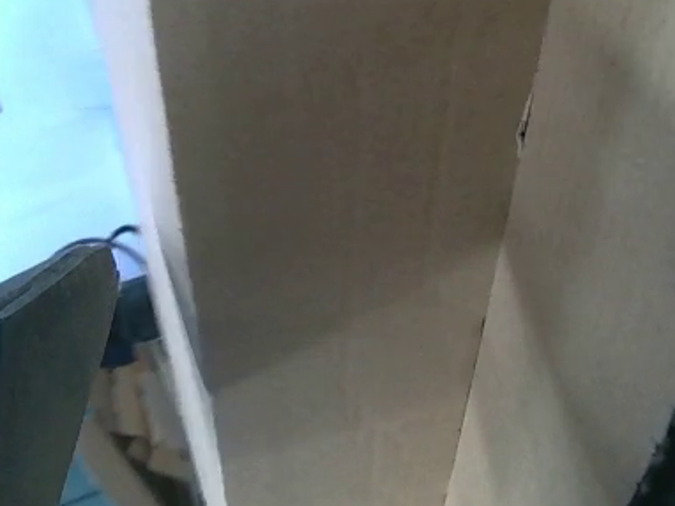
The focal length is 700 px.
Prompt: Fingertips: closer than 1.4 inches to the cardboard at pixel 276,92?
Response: no

